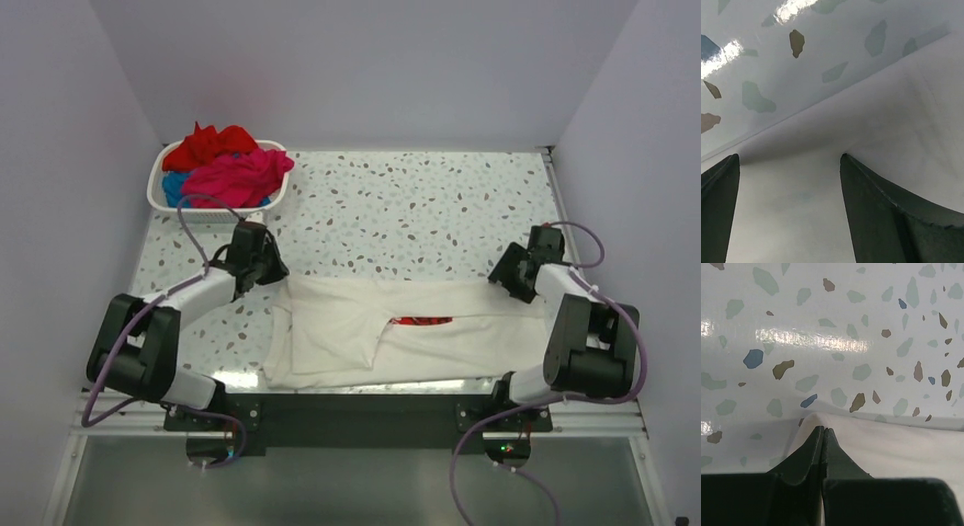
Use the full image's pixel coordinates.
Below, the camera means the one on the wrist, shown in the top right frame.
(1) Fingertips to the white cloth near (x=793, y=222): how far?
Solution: 5.0 cm
